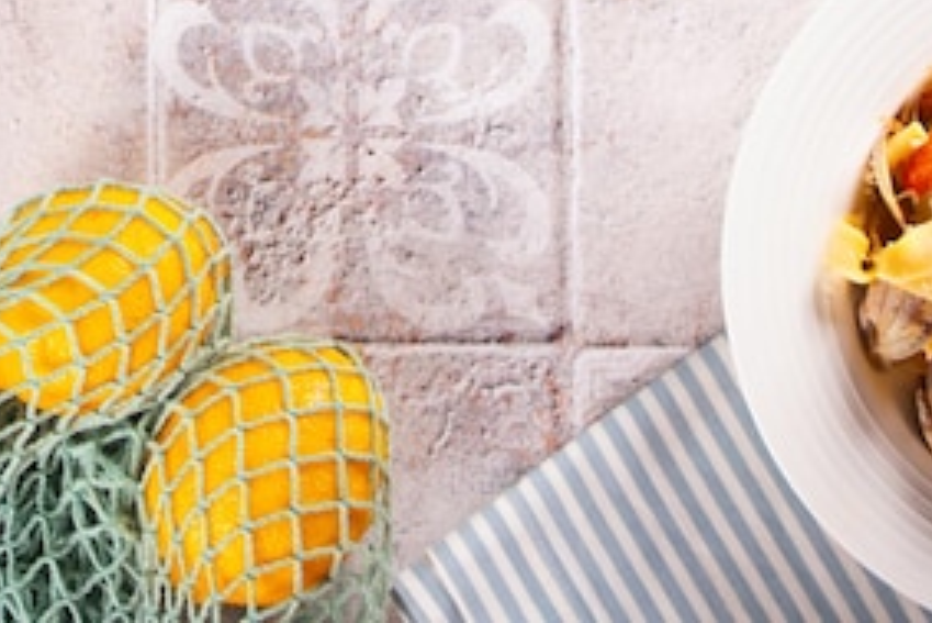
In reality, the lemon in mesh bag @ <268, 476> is 7.3 centimetres wide.
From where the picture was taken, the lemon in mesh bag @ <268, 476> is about 85.2 centimetres away.
